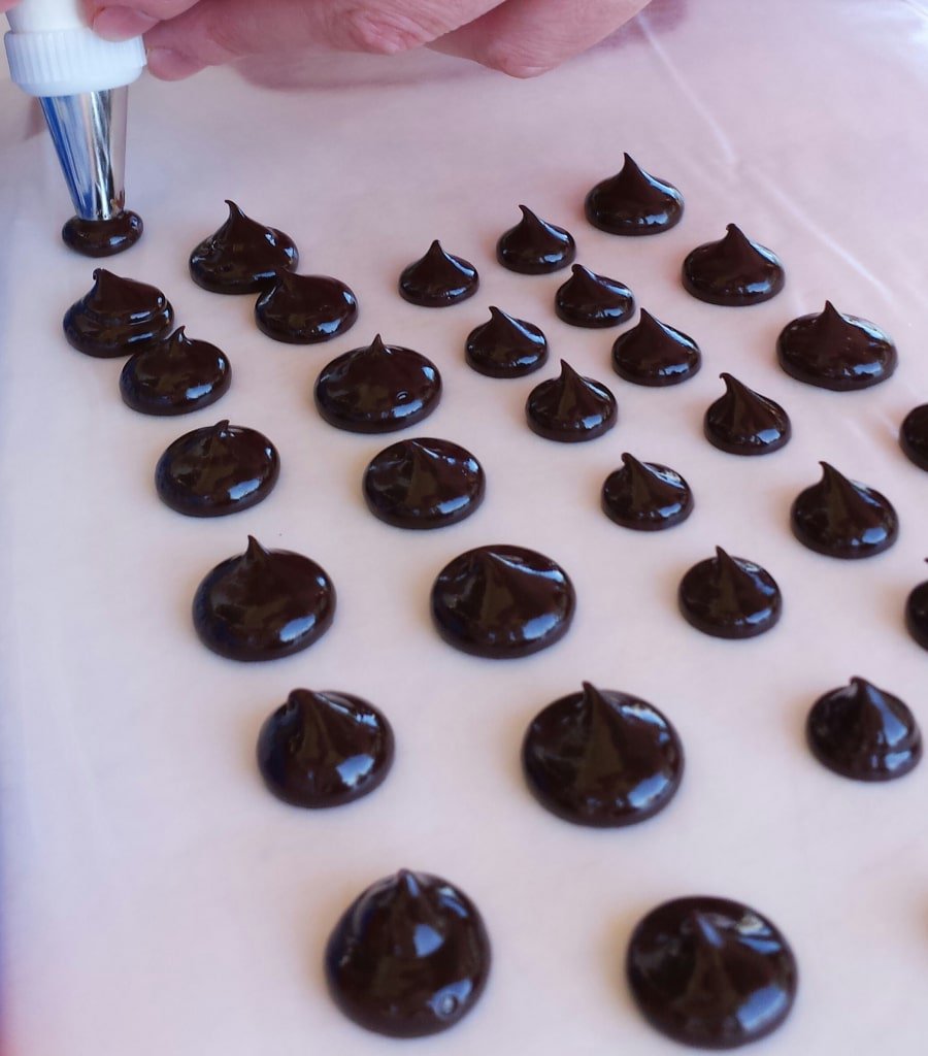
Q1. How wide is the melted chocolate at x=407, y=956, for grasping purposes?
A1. 2.5 centimeters

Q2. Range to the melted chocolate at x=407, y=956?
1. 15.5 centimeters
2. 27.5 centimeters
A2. 2. 27.5 centimeters

